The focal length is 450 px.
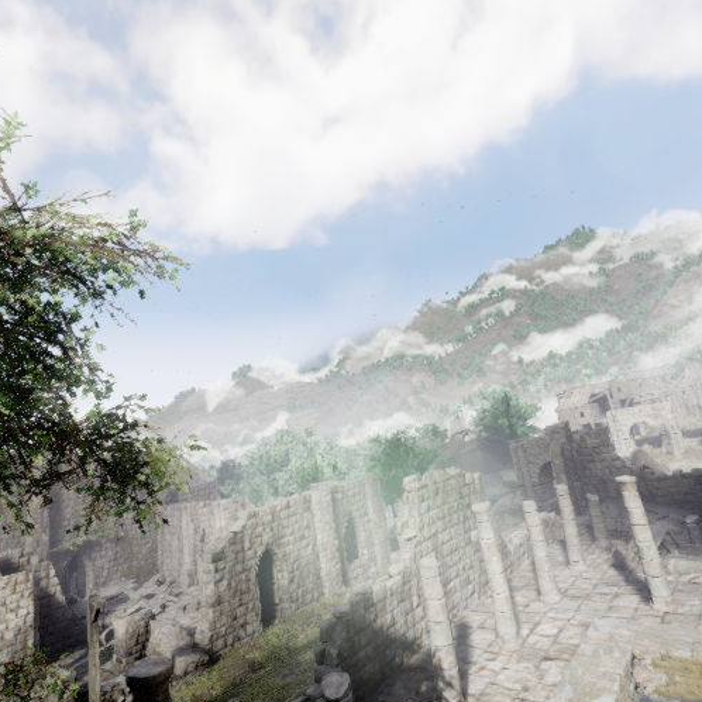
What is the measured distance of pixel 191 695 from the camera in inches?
723

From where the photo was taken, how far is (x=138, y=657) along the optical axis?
23.1 m

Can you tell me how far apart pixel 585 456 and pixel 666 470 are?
35950mm

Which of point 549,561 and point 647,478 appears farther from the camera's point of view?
point 647,478

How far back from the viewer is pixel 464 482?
18450 millimetres

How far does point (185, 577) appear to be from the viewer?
35.9m

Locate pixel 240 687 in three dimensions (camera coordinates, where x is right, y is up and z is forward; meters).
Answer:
(-4.26, -13.18, 18.20)

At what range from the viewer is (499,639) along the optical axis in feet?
44.4

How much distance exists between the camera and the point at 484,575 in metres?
17.8

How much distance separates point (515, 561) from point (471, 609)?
4661mm

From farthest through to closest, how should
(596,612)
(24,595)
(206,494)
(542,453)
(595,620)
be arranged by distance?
(206,494), (542,453), (24,595), (596,612), (595,620)

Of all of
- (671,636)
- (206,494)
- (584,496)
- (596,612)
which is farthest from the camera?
(206,494)

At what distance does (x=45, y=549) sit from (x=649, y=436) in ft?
242

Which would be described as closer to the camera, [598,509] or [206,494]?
[598,509]

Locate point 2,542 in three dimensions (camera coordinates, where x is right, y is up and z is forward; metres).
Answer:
(-24.12, -13.35, 32.62)

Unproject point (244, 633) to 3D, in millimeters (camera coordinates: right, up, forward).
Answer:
(-5131, -13894, 22711)

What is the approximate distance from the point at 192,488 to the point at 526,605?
34.8 m

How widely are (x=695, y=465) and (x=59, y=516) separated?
2498 inches

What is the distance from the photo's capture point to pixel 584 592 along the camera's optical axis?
53.2 feet

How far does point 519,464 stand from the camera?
3916 centimetres

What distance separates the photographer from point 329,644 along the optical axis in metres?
12.3

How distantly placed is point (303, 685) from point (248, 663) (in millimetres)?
4215

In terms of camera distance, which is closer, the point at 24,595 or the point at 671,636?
the point at 671,636
